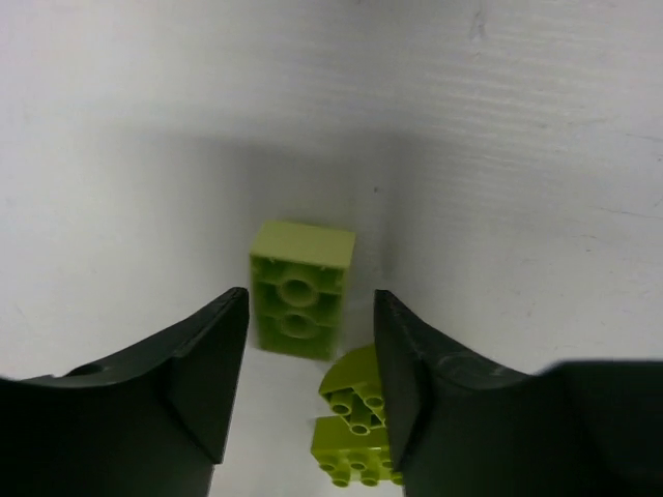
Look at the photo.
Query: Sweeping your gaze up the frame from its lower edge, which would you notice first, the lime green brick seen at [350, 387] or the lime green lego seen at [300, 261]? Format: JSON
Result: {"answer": "the lime green brick"}
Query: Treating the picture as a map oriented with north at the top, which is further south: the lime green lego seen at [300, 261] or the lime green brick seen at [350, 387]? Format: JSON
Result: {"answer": "the lime green brick"}
